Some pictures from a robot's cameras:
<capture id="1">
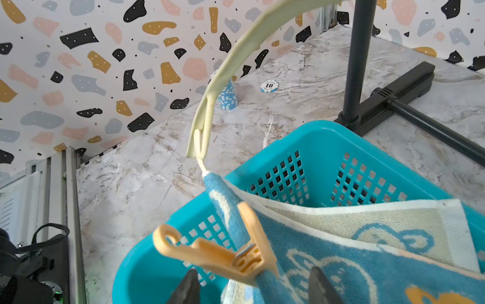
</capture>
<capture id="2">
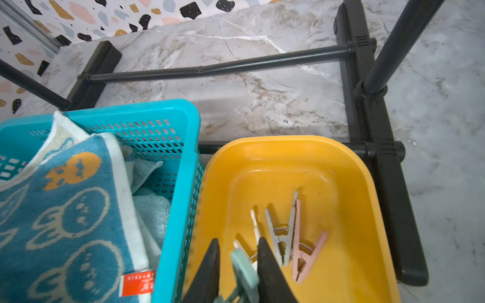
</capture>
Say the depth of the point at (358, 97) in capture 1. ~12.6 inches
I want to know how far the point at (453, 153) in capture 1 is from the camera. ~12.6 inches
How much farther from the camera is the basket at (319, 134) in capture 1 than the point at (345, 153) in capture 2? 4.0 inches
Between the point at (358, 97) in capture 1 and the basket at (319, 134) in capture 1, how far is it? ~4.3 inches
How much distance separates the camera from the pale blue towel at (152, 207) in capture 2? ~8.2 inches
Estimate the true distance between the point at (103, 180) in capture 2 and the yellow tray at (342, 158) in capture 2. ~10.4 inches
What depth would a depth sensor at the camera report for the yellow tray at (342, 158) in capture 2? ~6.7 inches
